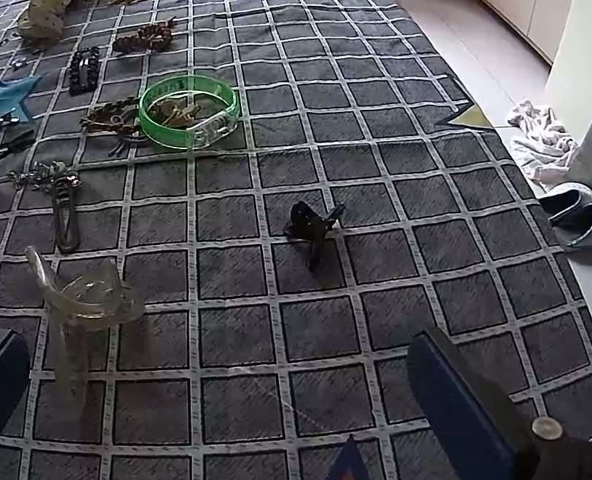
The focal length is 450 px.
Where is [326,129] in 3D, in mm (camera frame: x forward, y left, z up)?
(323, -24, 81)

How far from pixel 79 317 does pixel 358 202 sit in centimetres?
17.7

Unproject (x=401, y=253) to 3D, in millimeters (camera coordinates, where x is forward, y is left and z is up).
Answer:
(256, -62, -8)

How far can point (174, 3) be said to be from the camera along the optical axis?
46.8cm

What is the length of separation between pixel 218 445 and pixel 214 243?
0.383 feet

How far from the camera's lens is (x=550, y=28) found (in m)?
1.29

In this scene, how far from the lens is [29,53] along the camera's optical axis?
40.9 cm

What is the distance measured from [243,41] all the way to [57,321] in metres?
0.32

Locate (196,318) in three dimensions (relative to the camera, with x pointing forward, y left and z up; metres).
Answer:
(0.228, 0.051, -0.041)

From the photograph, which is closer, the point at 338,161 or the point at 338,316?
the point at 338,316

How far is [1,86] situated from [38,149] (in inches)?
5.73

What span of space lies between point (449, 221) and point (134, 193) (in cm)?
20.4

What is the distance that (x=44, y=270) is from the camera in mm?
212

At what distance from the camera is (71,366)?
0.627 feet

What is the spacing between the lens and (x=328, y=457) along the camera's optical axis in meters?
0.19

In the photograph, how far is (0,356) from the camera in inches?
3.32

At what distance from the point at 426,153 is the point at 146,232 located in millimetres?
199

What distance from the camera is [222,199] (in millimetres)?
278

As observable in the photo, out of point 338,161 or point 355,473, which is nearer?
point 355,473

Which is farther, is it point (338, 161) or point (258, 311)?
point (338, 161)

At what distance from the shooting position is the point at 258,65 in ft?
1.23

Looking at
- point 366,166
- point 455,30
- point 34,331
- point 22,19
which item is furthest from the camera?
point 455,30

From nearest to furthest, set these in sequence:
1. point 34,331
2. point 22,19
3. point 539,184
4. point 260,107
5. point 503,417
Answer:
point 503,417, point 34,331, point 260,107, point 22,19, point 539,184
